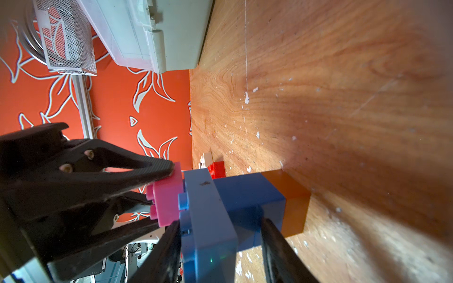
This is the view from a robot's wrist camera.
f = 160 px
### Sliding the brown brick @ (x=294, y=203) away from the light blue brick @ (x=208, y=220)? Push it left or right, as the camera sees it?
Right

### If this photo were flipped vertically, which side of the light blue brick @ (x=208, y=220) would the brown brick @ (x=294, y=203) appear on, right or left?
Right

